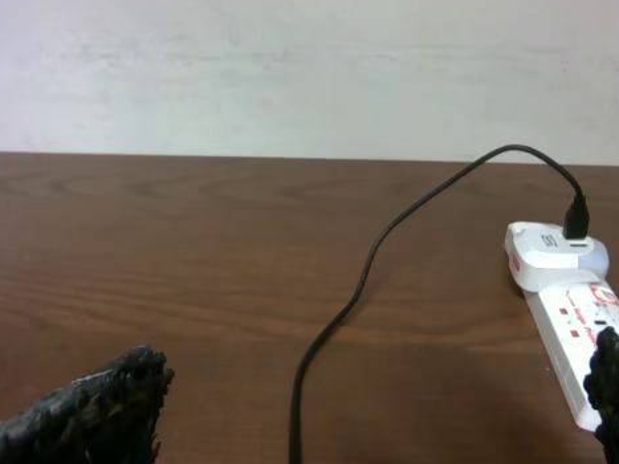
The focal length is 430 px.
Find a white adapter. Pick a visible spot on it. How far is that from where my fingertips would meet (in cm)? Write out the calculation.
Where the fingertips would meet: pixel (363, 381), depth ~ 9.5 cm
White adapter: pixel (558, 265), depth ~ 32.5 cm
Ahead = object depth - fingertip depth = 32.5 - 9.5 = 23.0 cm
Right of the fingertips ~ 14.7 cm
Down from the fingertips ~ -0.3 cm
Distance = sqrt(ahead**2 + right**2 + down**2) = sqrt(23.0**2 + 14.7**2 + (-0.3)**2) = 27.3 cm
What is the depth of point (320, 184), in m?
0.551
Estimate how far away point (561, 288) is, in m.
0.329
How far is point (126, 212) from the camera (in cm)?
49.3
